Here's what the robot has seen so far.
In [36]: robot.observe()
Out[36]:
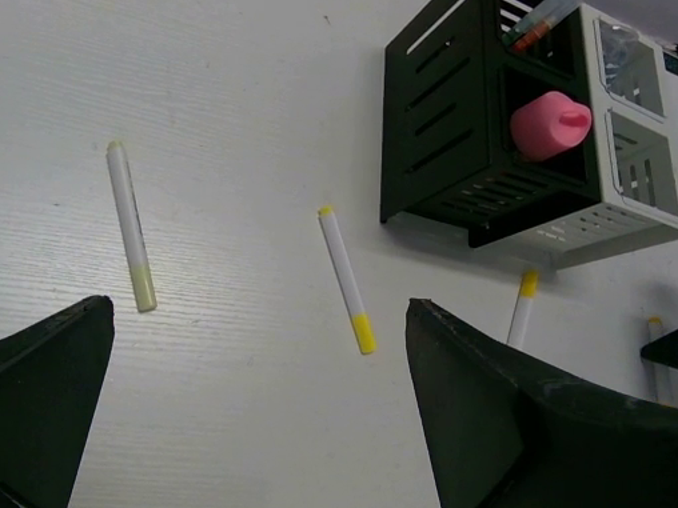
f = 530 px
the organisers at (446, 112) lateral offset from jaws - right: 5 inches
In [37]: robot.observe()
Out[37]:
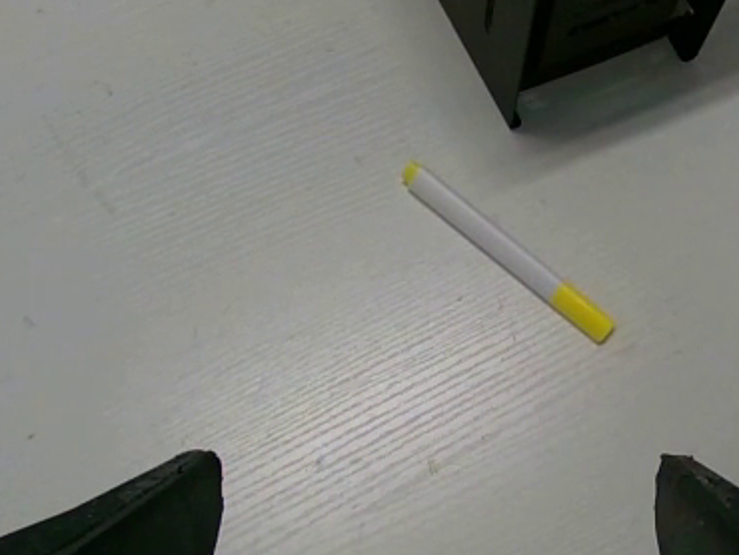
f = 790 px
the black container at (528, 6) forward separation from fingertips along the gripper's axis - 9 inches
